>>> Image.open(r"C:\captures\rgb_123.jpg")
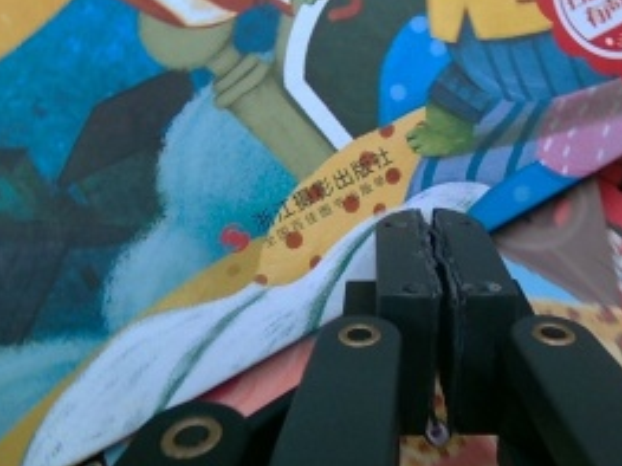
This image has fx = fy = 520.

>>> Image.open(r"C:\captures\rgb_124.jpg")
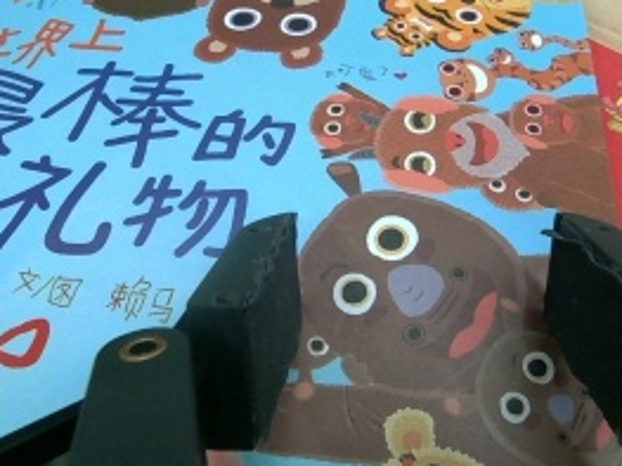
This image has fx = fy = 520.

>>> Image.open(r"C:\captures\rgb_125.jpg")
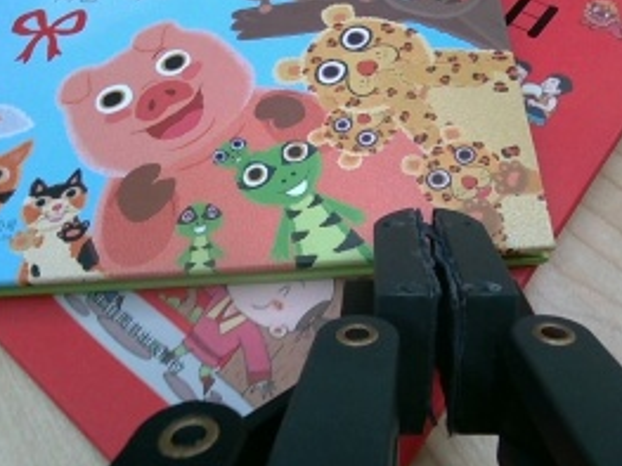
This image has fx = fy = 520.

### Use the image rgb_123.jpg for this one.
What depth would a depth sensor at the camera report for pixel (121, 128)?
4.4 in

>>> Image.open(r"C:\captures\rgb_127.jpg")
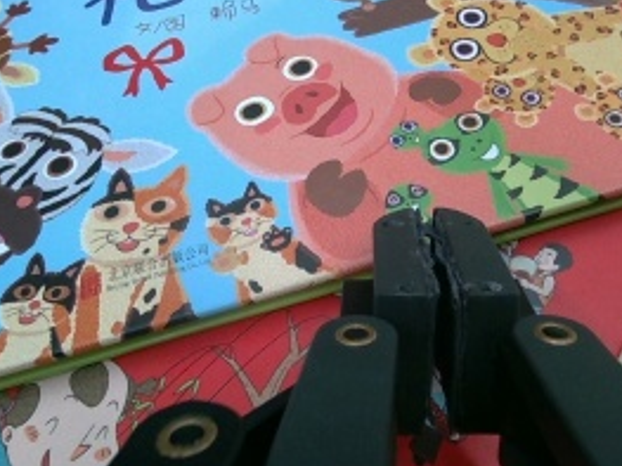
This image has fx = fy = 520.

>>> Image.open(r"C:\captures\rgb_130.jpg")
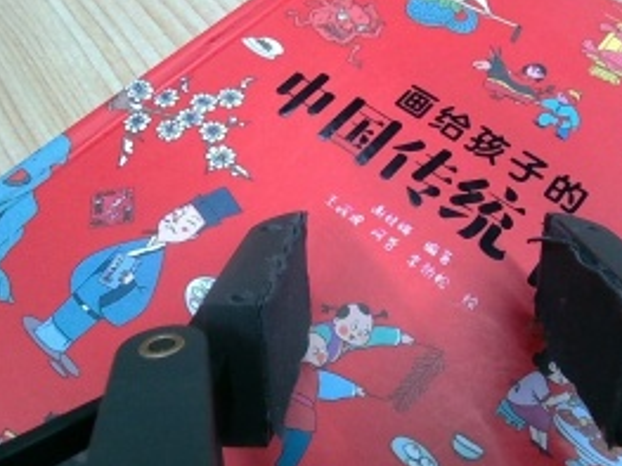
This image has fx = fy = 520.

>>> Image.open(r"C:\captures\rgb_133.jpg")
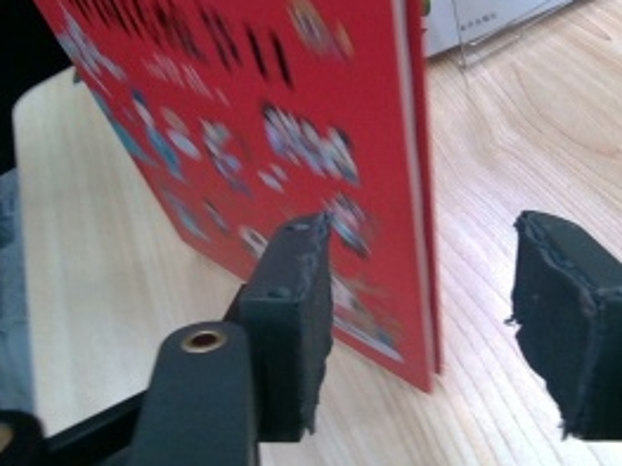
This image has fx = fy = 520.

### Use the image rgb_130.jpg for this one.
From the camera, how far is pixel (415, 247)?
4.5 in

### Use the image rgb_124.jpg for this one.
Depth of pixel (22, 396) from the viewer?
4.3 in

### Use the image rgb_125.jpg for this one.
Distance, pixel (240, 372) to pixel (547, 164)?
3.4 in

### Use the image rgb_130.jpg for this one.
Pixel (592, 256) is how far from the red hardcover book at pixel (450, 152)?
2.4 in

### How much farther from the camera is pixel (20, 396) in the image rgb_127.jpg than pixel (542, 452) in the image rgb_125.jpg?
1.6 in

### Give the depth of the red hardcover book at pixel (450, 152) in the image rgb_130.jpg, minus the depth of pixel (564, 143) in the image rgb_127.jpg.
0.9 in

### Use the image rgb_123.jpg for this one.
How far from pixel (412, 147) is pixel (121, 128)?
2.4 in

